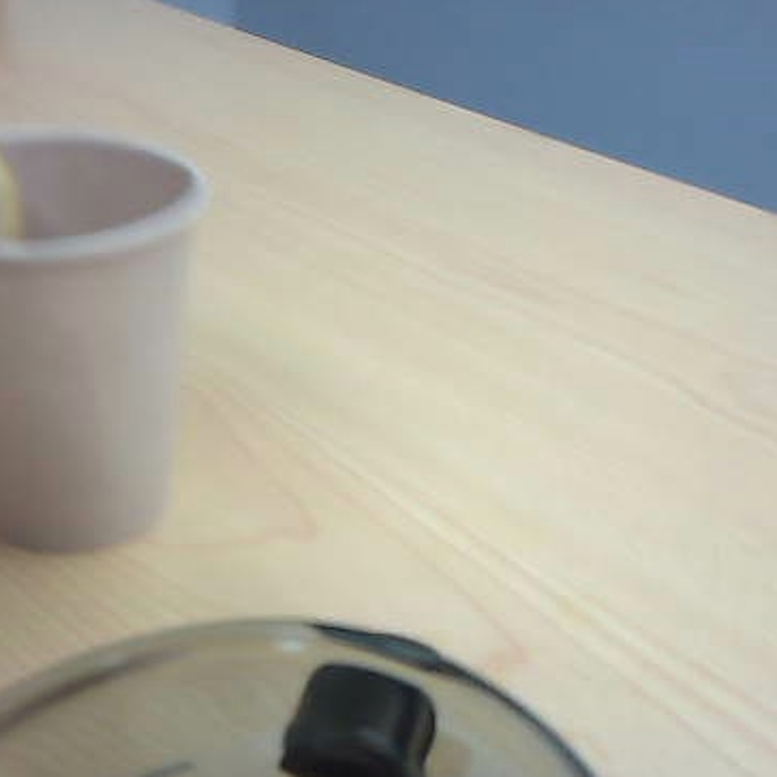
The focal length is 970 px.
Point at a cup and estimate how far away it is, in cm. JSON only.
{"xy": [52, 326], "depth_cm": 21.4}
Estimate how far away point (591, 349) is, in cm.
38.6
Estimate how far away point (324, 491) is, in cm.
29.7
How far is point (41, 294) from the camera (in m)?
0.207
